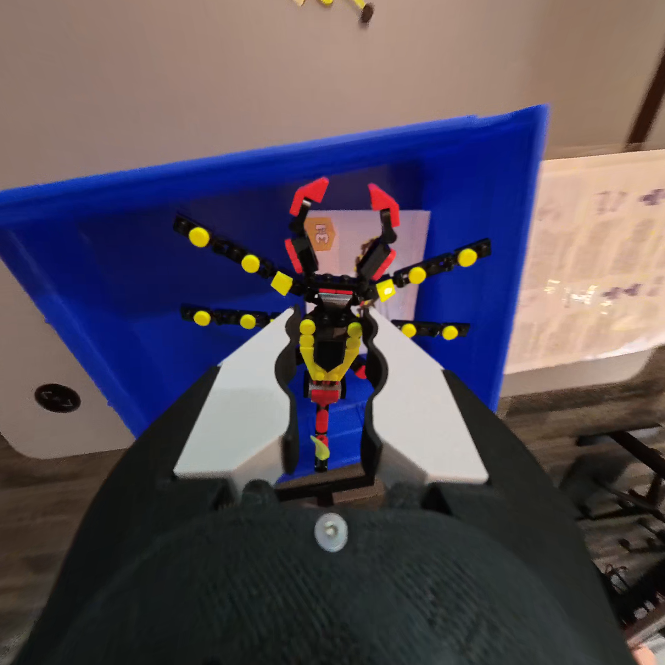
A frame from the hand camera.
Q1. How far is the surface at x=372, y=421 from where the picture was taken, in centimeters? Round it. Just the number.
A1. 8

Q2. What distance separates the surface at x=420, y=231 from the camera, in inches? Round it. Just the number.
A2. 10

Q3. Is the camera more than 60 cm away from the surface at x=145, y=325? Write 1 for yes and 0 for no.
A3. 0

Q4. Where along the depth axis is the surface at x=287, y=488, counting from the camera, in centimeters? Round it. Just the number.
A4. 139

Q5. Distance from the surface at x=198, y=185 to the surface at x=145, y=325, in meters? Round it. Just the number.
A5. 0.14

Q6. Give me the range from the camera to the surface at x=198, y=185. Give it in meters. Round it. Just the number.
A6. 0.16

